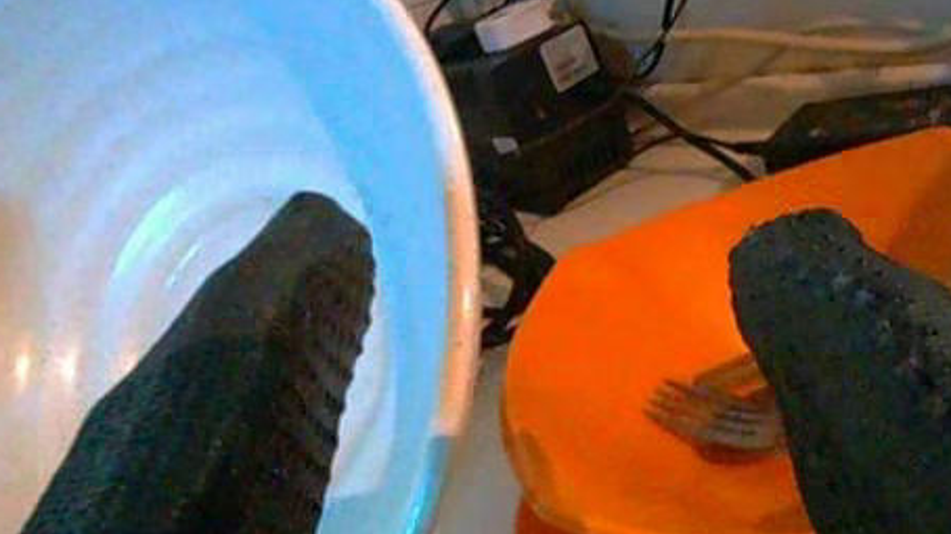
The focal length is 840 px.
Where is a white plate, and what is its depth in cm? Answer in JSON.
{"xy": [193, 63], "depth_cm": 17.8}
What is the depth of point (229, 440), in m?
0.063
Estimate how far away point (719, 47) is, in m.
0.505
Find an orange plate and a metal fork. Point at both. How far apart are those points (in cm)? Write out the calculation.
Orange plate: pixel (629, 310), depth ~ 31.2 cm
Metal fork: pixel (700, 413), depth ~ 28.0 cm
Difference in the image plane ~ 3.5 cm
Depth difference = 31.2 - 28.0 = 3.2 cm
Total distance = sqrt(difference in the image plane**2 + depth difference**2) = sqrt(3.5**2 + 3.2**2) = 4.7 cm
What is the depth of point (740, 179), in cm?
47.3
